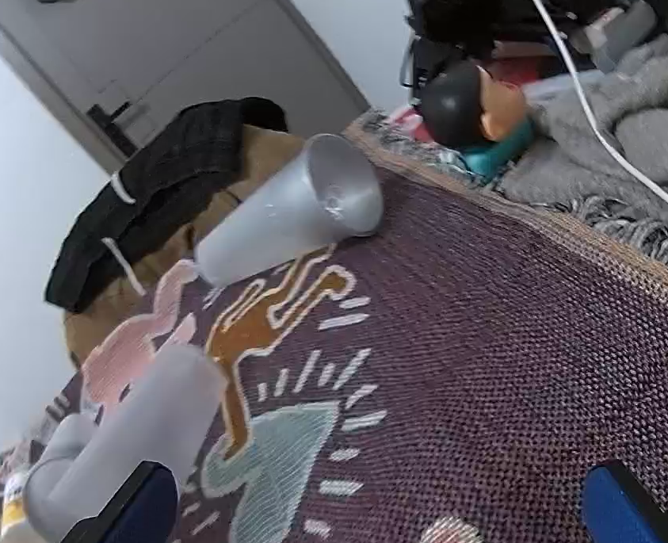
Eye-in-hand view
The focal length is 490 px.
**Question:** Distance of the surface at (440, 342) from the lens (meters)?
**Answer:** Roughly 0.251 m

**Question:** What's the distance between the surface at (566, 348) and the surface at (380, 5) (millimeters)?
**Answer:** Roughly 1200 mm

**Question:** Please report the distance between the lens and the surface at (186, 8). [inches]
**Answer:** Roughly 59.6 in

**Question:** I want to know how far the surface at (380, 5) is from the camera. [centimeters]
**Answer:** Roughly 114.5 cm

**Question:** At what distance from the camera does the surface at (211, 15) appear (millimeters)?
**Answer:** Roughly 1553 mm

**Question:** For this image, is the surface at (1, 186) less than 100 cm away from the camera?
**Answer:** Nope

